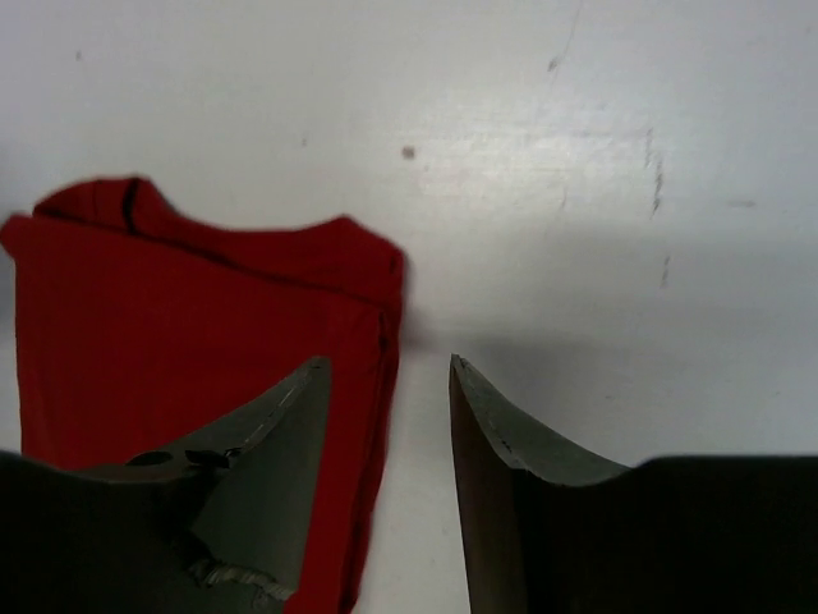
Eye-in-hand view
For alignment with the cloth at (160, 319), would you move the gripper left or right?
left

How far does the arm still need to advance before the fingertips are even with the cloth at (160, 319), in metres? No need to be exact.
0.08 metres

